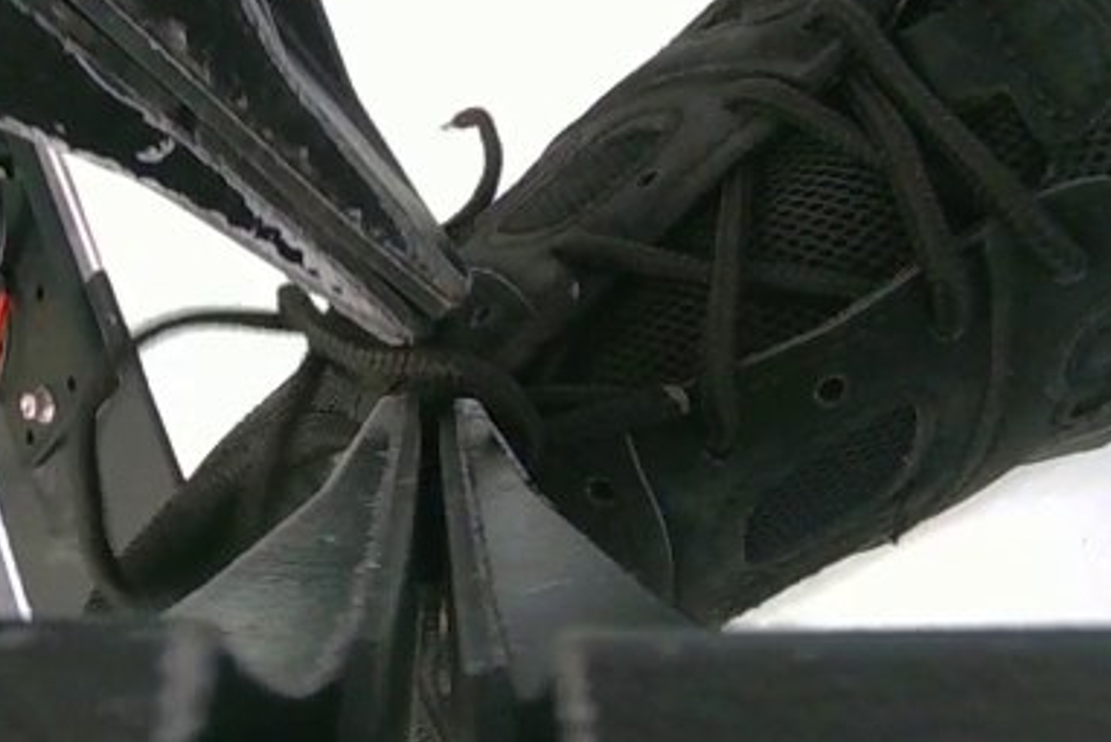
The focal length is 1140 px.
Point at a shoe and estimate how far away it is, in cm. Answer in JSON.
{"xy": [981, 193], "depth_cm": 13.1}
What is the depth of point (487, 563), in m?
0.090
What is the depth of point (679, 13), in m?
0.250
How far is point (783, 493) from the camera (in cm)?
14.4
